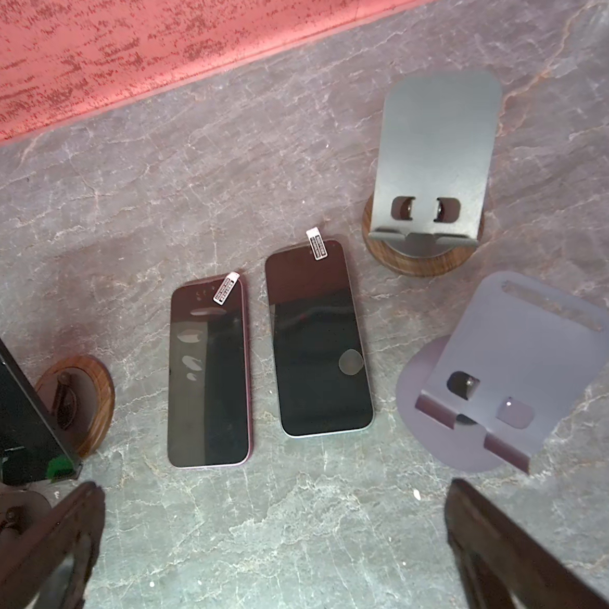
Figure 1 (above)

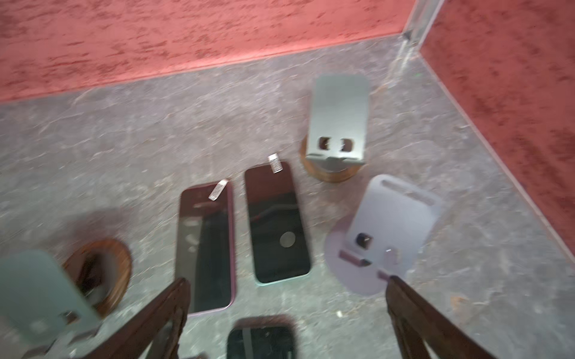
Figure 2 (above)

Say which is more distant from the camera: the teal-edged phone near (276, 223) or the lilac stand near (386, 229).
the teal-edged phone

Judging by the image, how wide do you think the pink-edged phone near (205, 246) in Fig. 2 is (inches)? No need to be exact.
3 in

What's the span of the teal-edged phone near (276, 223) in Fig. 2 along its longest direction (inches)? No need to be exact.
6 in

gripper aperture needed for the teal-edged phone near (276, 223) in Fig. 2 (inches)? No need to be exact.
3 in

